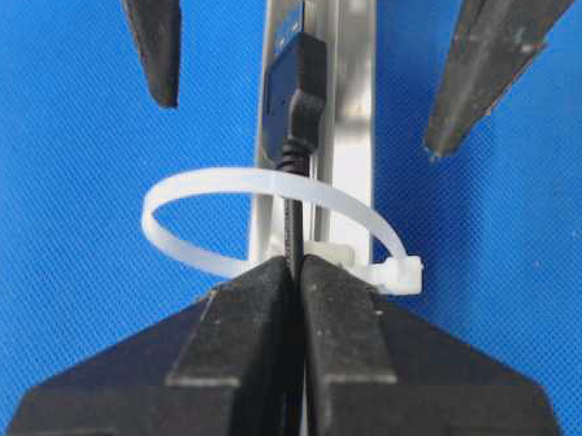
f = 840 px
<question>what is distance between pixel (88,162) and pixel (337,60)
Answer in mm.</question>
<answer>75</answer>
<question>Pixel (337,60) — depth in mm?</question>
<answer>226</answer>
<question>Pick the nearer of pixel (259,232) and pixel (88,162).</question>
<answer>pixel (259,232)</answer>
